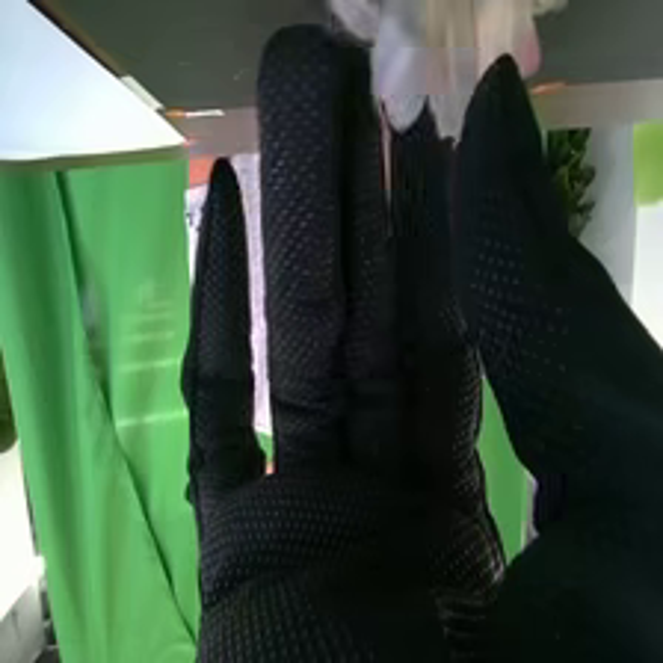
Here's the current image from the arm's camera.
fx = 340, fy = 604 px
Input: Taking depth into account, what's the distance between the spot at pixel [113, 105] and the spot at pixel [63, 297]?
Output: 117.0 centimetres
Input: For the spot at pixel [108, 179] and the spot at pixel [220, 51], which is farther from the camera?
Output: the spot at pixel [108, 179]
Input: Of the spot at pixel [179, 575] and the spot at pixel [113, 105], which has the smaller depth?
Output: the spot at pixel [113, 105]
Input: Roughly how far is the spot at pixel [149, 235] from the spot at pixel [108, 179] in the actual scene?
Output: 15.9 centimetres
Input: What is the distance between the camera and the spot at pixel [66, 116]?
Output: 19.6 centimetres
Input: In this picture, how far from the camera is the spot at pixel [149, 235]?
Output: 110.3 centimetres
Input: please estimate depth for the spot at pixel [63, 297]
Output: 108.0 centimetres
